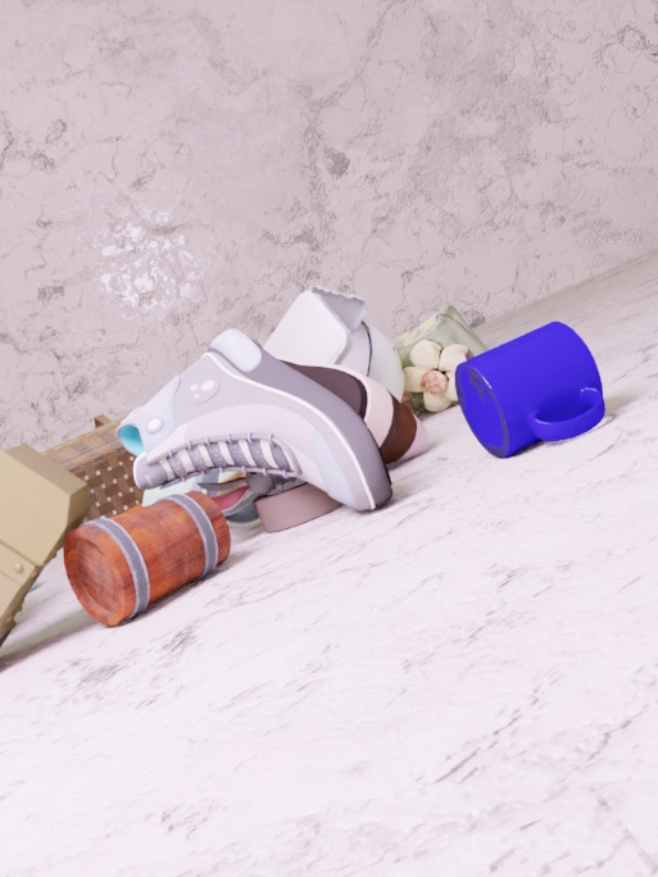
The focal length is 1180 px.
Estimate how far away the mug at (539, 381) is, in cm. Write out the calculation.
Opposite edges: (467, 423), (596, 364)
Real size ≈ 10.8 cm
Size in the image = √((596 - 467)² + (423 - 364)²) = 142 px
Depth = focal length · real size / size in the image = 1180 · 10.8 / 142 = 89.7 cm
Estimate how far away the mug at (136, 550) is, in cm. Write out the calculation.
Opposite edges: (73, 592), (218, 507)
Real size ≈ 13.4 cm
Size in the image = √((218 - 73)² + (592 - 507)²) = 168 px
Depth = focal length · real size / size in the image = 1180 · 13.4 / 168 = 94.1 cm
